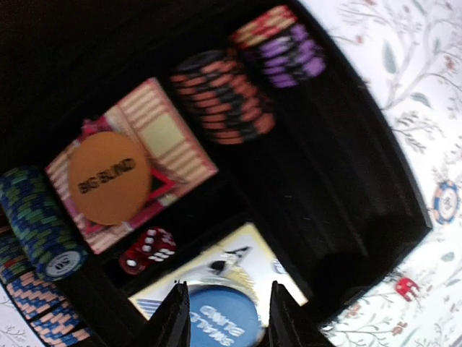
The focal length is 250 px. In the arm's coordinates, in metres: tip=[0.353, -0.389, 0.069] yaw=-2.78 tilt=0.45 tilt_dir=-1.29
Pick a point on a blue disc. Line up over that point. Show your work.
Blue disc: at (224, 314)
Where the gripper would land: (227, 263)
Offset right in the image ~ -0.003 m
Offset up in the image ~ -0.027 m
Image right, in the arm's axes = (cos(yaw), sin(yaw)) = (cos(-2.78), sin(-2.78)) = (-0.935, -0.354)
Image up, in the arm's axes = (-sin(yaw), cos(yaw)) = (0.354, -0.935)
Move = offset right * image right + offset up * image up = -0.003 * (-0.935, -0.354) + (-0.027) * (0.354, -0.935) = (-0.007, 0.026) m
Target = tip + move = (0.353, -0.389) + (-0.007, 0.026) = (0.346, -0.363) m
Distance to move = sqrt((-0.007)**2 + 0.026**2) = 0.027 m
Lined up before the move (within 0.02 m)? 0.027 >= 0.02, so no
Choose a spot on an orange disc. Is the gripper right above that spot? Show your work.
Orange disc: at (110, 180)
Where the gripper would land: (227, 263)
Offset right in the image ~ -0.060 m
Offset up in the image ~ 0.046 m
Image right, in the arm's axes = (cos(yaw), sin(yaw)) = (cos(-2.78), sin(-2.78)) = (-0.935, -0.354)
Image up, in the arm's axes = (-sin(yaw), cos(yaw)) = (0.354, -0.935)
Move = offset right * image right + offset up * image up = -0.060 * (-0.935, -0.354) + 0.046 * (0.354, -0.935) = (0.072, -0.022) m
Target = tip + move = (0.353, -0.389) + (0.072, -0.022) = (0.425, -0.411) m
Distance to move = sqrt(0.072**2 + (-0.022)**2) = 0.075 m
Lined up (within 0.02 m)? 0.075 >= 0.02, so no
